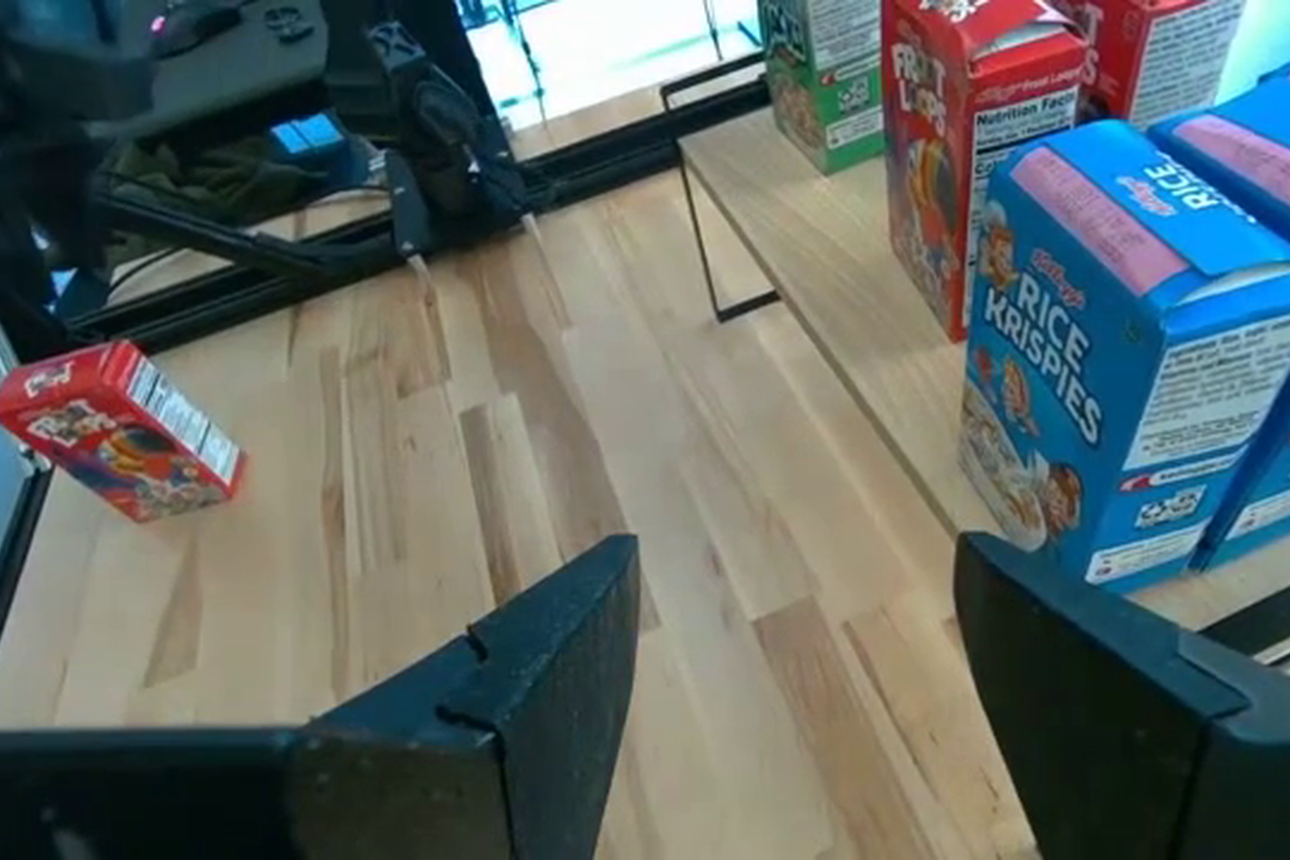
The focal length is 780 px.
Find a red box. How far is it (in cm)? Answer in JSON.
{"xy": [89, 404], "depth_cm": 46.9}
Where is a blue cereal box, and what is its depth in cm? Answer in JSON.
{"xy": [1152, 302], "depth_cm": 15.4}
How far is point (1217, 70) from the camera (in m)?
0.266
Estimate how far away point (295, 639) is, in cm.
46.3
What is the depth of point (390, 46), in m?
0.600
